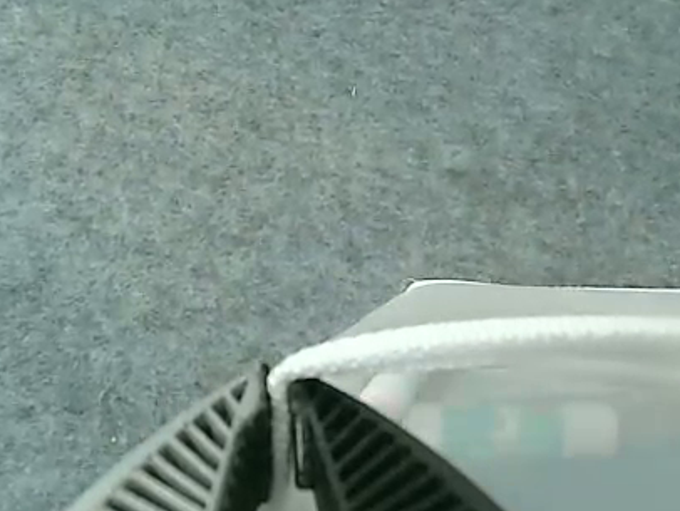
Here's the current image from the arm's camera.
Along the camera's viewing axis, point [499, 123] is 37 centimeters out.
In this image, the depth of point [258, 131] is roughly 36 centimeters.
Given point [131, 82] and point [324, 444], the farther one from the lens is point [131, 82].
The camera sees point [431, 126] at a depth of 37 centimeters.
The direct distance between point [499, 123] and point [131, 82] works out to 18 centimeters.
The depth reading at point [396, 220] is 34 centimeters.
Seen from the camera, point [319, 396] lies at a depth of 13 centimeters.
